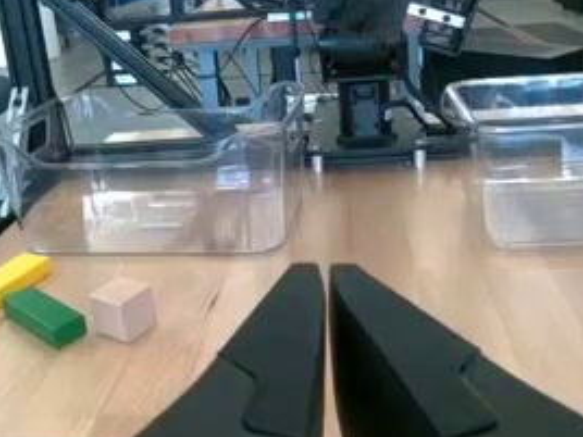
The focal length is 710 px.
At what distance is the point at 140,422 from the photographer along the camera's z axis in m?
0.379

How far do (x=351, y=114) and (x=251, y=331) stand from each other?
67.7 cm

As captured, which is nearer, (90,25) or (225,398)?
(225,398)

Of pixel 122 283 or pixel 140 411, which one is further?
pixel 122 283

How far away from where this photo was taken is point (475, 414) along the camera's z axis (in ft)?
0.206

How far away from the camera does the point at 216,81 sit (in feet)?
6.554

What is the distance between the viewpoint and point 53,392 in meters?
0.407

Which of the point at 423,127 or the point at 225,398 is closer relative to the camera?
the point at 225,398

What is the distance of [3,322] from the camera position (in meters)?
0.484

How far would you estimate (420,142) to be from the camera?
0.728 meters

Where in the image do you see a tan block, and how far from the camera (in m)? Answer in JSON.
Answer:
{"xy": [120, 305], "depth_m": 0.447}

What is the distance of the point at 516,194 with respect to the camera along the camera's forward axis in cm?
55.1

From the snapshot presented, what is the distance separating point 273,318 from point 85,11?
0.699 m

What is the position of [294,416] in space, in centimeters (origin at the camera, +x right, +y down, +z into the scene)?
(0.0, 1.7, 6.2)

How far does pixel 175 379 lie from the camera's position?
412 millimetres

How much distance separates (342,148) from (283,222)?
0.657ft

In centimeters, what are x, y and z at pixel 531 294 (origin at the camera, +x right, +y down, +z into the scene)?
(15.9, 5.0, 47.5)

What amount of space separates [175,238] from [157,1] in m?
1.815
